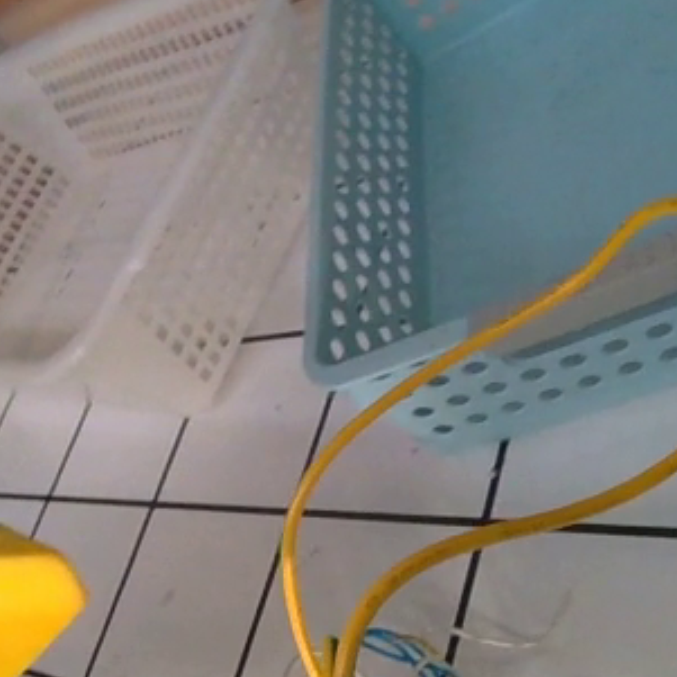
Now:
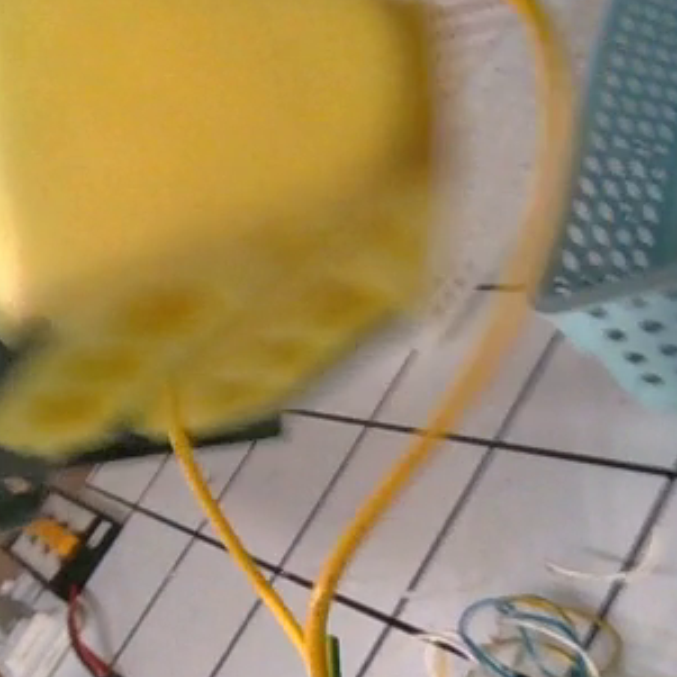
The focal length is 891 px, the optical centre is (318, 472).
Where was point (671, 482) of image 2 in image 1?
[482, 529]
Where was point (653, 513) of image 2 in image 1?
[473, 564]
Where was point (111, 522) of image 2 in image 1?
out of view
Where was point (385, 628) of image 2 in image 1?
out of view
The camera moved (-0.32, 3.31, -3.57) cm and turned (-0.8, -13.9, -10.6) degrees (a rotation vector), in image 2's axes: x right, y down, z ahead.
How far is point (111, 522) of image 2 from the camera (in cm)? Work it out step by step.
Same point in image 1: out of view, so can't triangulate
Depth by eye: about 64.6 cm
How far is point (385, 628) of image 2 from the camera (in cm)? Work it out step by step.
Same point in image 1: out of view, so can't triangulate
Depth by eye: about 41.4 cm
